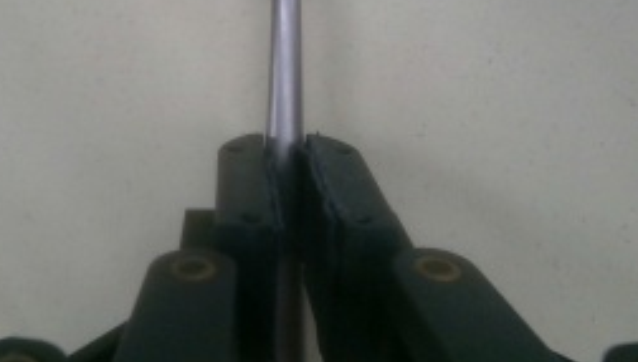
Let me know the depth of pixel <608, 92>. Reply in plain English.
Along the camera's viewing axis, pixel <608, 92> is 120 millimeters out.

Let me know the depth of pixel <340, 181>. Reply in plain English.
Along the camera's viewing axis, pixel <340, 181> is 83 millimeters out.

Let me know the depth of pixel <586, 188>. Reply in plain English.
Along the camera's viewing axis, pixel <586, 188> is 121 millimeters out.

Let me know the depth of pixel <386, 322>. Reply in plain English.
Along the camera's viewing axis, pixel <386, 322> is 73 millimeters out.

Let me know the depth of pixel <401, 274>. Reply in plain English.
Along the camera's viewing axis, pixel <401, 274> is 70 millimeters out.

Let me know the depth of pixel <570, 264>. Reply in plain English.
Along the camera's viewing axis, pixel <570, 264> is 121 millimeters out.

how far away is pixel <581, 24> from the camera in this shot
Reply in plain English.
Measured from the camera, pixel <581, 24> is 120 millimeters away.

